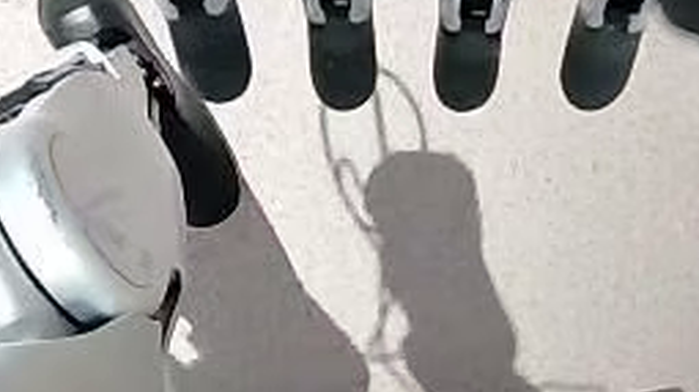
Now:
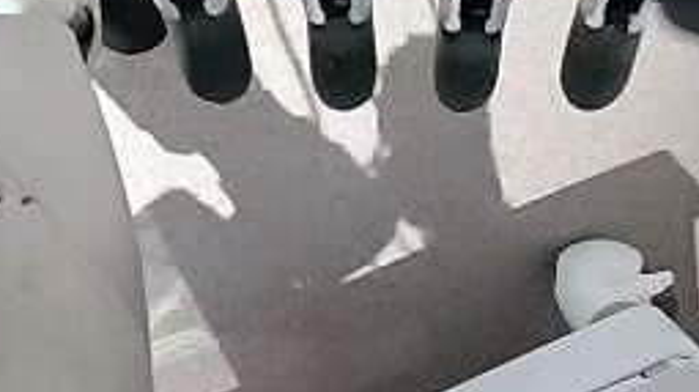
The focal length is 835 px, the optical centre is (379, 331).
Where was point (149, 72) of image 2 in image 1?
[194, 246]
